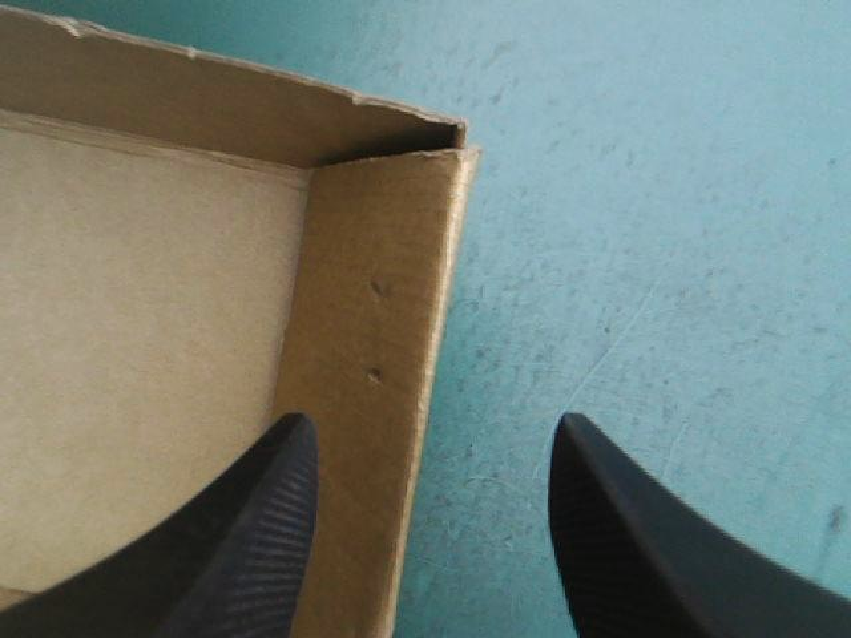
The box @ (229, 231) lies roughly sixteen centimetres from the fingertips.
